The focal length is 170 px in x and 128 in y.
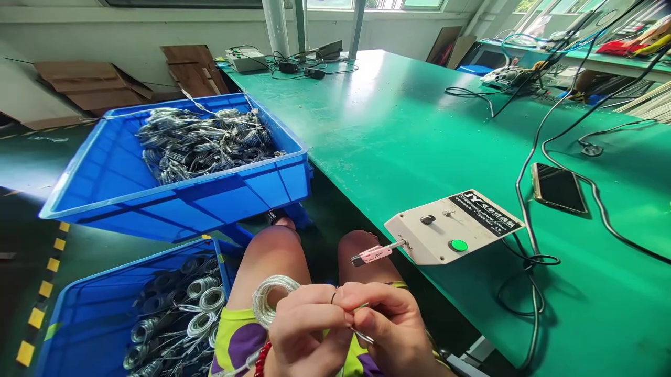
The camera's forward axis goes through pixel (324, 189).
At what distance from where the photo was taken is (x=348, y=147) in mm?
429

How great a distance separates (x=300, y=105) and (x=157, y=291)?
4.324 ft

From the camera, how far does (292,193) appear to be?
0.493 m

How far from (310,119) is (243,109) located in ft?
0.937

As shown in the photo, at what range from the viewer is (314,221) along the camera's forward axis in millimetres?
1002

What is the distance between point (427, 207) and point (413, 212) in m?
0.027

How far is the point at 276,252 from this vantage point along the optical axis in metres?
0.315

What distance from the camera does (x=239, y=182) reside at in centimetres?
32.4

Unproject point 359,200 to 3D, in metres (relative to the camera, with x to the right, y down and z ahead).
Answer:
(0.068, 0.029, 0.319)

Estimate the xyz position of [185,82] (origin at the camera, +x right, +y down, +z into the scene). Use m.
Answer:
(-1.480, -1.505, 1.775)

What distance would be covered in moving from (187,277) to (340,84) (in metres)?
1.347

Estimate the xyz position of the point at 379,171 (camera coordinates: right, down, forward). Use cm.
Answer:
(12.3, -5.1, 37.2)

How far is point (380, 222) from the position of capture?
28.9 centimetres

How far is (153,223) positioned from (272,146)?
1.404 ft

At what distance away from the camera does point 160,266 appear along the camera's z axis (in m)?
0.768

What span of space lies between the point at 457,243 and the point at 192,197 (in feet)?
1.412

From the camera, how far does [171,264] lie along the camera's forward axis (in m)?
0.788

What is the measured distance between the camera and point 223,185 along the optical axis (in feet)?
1.047
